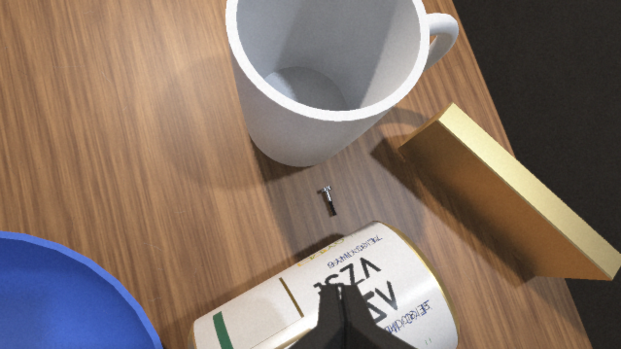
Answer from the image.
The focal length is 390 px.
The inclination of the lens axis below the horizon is 75 degrees.
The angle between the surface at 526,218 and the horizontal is 90 degrees.
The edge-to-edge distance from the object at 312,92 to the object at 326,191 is 16mm.
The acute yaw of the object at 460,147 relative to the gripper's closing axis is 42 degrees.
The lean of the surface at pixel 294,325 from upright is 62 degrees.
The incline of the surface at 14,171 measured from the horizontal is 0 degrees.
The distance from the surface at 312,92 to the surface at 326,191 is 66mm.
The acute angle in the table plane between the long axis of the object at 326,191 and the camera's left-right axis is 71 degrees.
